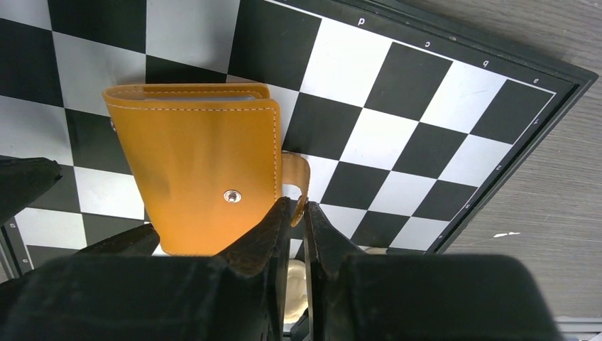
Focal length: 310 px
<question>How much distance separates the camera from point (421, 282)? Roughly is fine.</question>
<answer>33 millimeters</answer>
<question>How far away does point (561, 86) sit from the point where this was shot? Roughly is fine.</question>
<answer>170 millimeters</answer>
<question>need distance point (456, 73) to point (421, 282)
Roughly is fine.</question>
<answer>154 millimeters</answer>
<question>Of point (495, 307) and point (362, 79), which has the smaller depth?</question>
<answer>Point (495, 307)</answer>
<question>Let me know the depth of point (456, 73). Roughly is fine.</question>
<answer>157 millimeters</answer>
